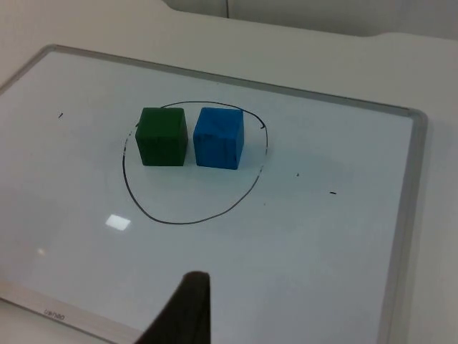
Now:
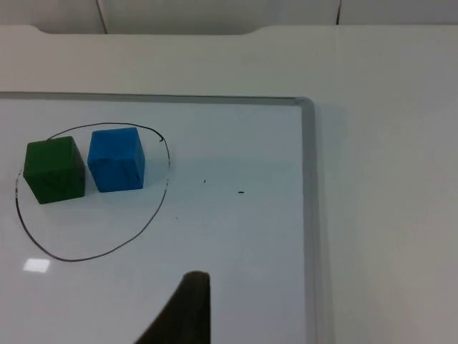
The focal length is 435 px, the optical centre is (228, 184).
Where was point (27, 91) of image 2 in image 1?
[149, 61]
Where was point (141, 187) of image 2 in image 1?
[235, 168]
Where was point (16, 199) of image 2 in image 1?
[124, 157]
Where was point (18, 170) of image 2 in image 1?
[130, 130]
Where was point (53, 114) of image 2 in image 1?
[168, 86]
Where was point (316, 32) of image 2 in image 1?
[443, 46]
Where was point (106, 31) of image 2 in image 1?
[228, 16]
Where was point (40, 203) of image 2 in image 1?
[143, 164]
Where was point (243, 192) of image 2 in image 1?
[335, 193]
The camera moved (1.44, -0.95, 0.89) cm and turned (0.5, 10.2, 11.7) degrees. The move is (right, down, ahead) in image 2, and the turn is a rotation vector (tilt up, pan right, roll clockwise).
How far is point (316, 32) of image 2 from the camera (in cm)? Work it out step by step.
Match in image 1: (443, 46)
Lens distortion: small
With the camera's turn undone = (443, 46) rotated by (-0.5, -10.2, -11.7) degrees = (324, 28)
Shift in x = 324 - 316 = 8 px, too small to triangulate
Estimated depth: about 69.8 cm
